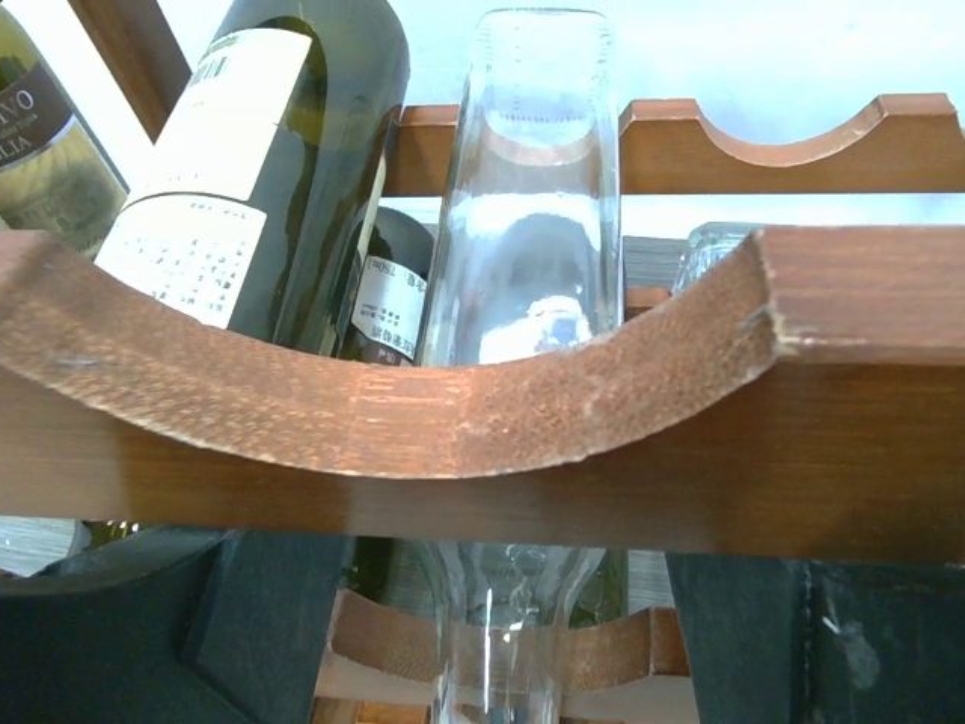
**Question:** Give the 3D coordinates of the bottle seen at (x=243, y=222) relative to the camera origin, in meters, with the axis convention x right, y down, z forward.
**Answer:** (-0.075, -0.041, 0.181)

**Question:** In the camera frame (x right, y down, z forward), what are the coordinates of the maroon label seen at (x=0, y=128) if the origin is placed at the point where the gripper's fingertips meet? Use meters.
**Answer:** (-0.215, -0.120, 0.125)

